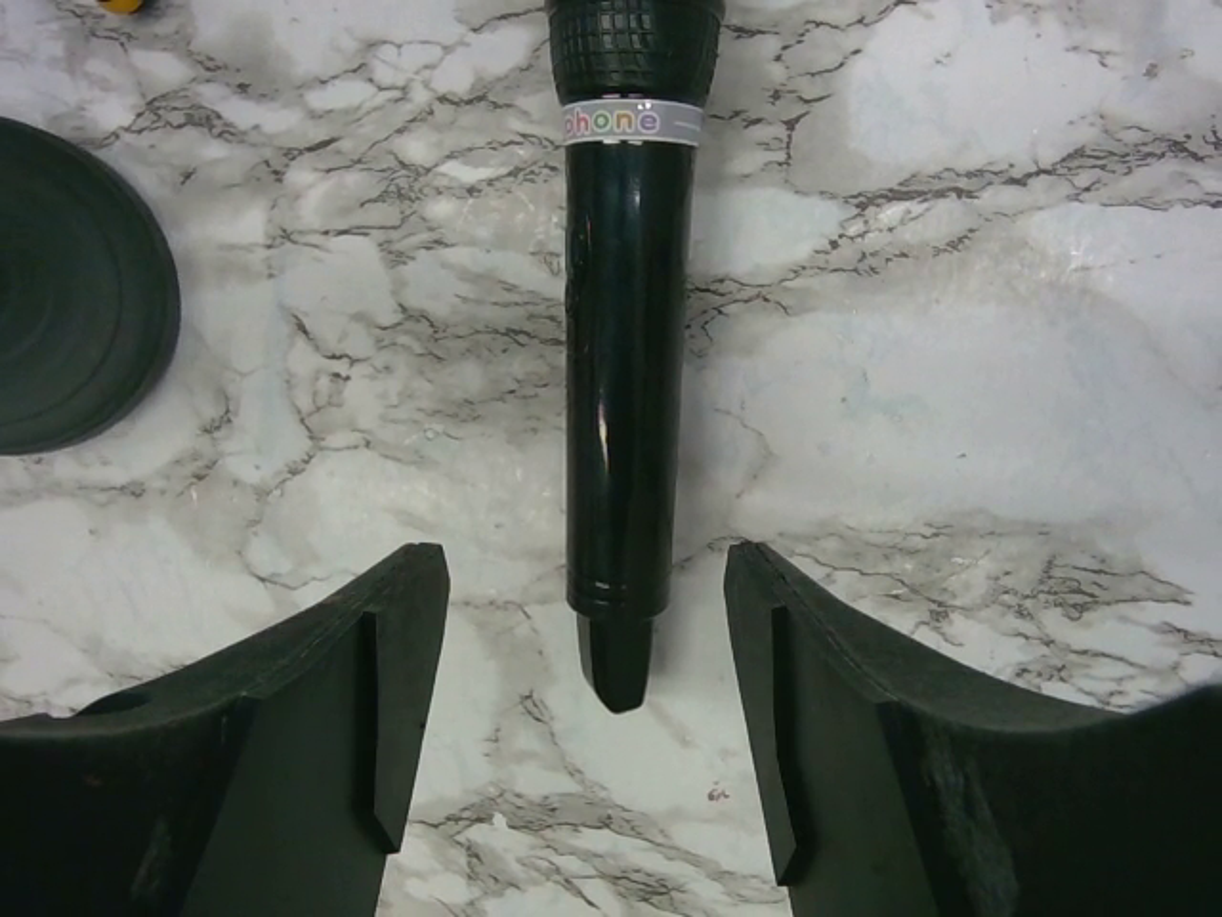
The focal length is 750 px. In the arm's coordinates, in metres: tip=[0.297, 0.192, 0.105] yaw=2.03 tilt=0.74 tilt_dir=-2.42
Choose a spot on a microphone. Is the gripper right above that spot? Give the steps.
Microphone: pixel (634, 62)
Spot straight below the gripper: (644, 497)
Gap right in the image ≈ 0.002 m
Gap up in the image ≈ 0.108 m
Image right, in the arm's axes = (cos(yaw), sin(yaw)) = (cos(2.03), sin(2.03)) = (-0.443, 0.896)
Image up, in the arm's axes = (-sin(yaw), cos(yaw)) = (-0.896, -0.443)
Move = gap right × image right + gap up × image up = 0.002 × (-0.443, 0.896) + 0.108 × (-0.896, -0.443) = (-0.098, -0.046) m
New position = tip + move = (0.297, 0.192) + (-0.098, -0.046) = (0.199, 0.146) m
Length of the move = √((-0.098)² + (-0.046)²) = 0.108 m
Lined up (within 0.02 m)? 0.108 ≥ 0.02, so no
